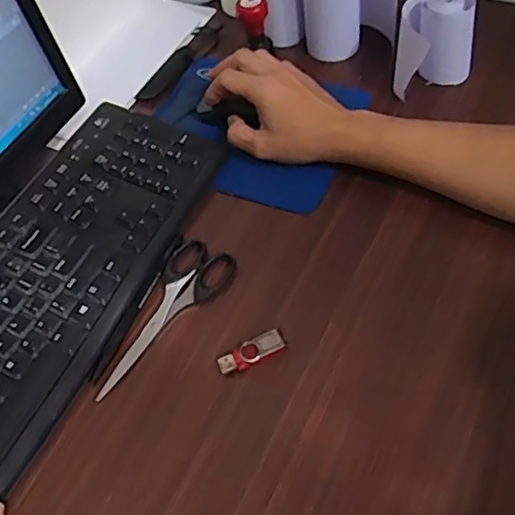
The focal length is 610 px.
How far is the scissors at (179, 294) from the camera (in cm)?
50.0
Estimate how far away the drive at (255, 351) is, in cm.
46.7
